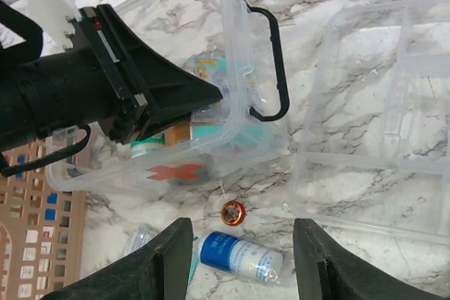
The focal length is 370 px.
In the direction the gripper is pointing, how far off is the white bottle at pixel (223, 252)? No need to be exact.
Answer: about 9 cm
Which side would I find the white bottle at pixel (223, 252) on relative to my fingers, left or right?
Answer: left
